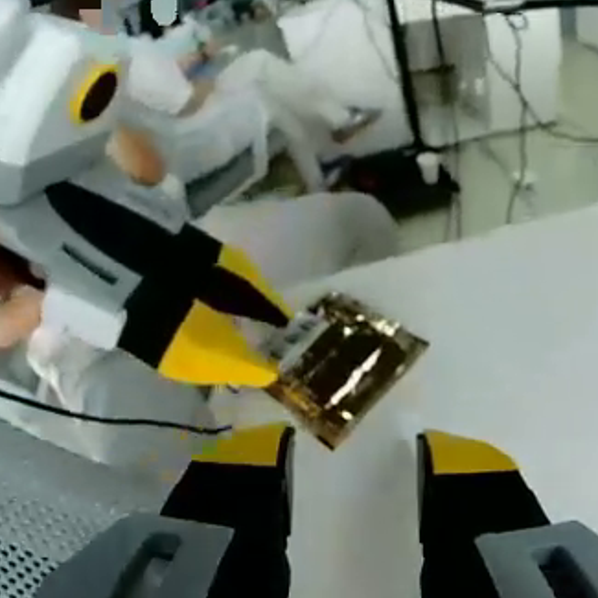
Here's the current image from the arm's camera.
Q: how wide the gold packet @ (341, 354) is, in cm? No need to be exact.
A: ~6 cm
